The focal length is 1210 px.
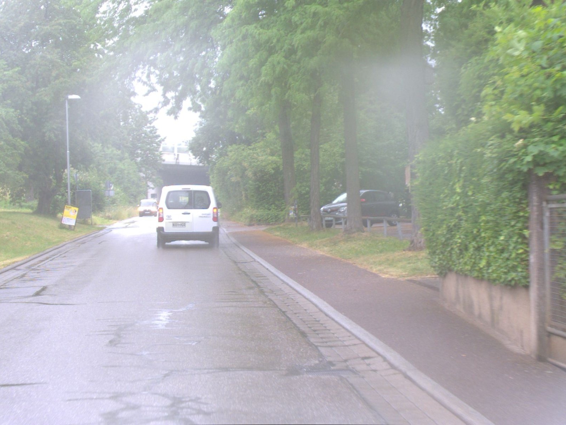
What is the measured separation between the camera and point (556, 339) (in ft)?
33.6

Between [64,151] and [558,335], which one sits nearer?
[558,335]

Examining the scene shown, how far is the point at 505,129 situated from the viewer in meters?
10.8

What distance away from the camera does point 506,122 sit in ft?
35.5

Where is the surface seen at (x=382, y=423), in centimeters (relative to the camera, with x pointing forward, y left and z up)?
(815, -67, -141)

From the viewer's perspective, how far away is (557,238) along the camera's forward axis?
1022 cm

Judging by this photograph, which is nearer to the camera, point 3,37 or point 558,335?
point 558,335

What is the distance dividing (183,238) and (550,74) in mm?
22892

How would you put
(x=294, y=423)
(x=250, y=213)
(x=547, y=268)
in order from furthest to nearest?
(x=250, y=213) > (x=547, y=268) > (x=294, y=423)

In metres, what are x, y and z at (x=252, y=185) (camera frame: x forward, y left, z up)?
(69.69, 1.78, 1.57)

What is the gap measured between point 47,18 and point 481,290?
51.8 metres

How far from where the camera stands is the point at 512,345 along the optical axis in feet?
37.2

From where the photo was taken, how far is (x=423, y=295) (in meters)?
16.3

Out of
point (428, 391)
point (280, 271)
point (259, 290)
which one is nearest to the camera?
point (428, 391)

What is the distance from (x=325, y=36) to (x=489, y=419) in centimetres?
2045

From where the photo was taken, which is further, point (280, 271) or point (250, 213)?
point (250, 213)

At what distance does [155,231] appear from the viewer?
33778 millimetres

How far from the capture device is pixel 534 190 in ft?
34.6

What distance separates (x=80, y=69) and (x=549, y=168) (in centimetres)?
5297

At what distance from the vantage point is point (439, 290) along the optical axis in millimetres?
16752

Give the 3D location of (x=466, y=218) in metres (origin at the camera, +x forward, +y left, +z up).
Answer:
(13.01, -1.97, -0.07)

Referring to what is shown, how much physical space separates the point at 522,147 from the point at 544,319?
1.50m

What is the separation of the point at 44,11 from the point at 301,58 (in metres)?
36.7
